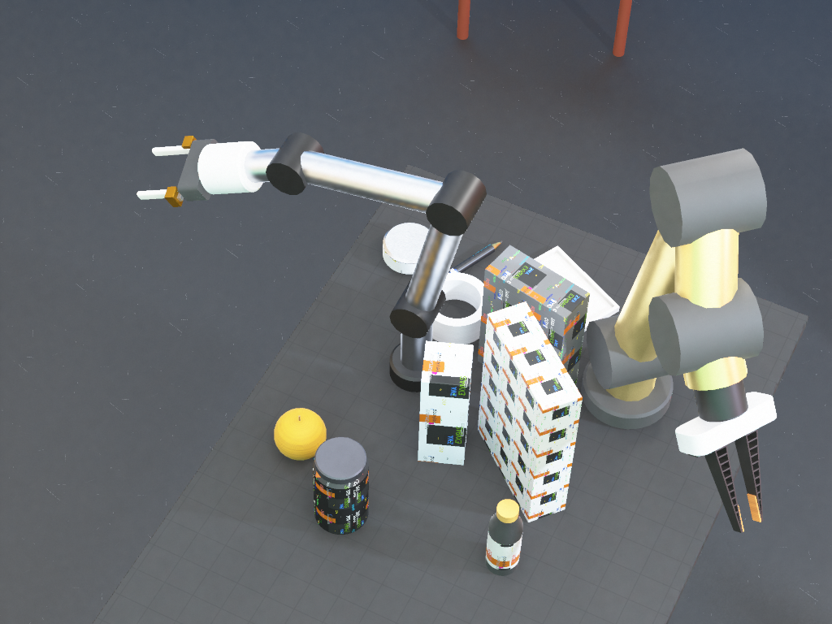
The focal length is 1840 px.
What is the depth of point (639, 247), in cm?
406.2
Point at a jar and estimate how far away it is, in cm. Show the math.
Position in the image: (340, 485)
Opposite edges: (314, 485), (368, 485)
Apparent size = 368 - 314 = 54 px
Real size ≈ 7.4 cm
Distance = focal length × real size / apparent size = 1840 × 7.4 / 54 = 252.1 cm
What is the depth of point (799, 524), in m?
3.62
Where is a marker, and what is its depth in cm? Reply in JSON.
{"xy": [475, 258], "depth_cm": 289.1}
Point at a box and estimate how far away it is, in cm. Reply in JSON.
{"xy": [528, 411], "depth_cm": 244.8}
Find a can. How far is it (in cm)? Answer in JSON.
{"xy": [404, 246], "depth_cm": 287.4}
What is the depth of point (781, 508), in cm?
364.6
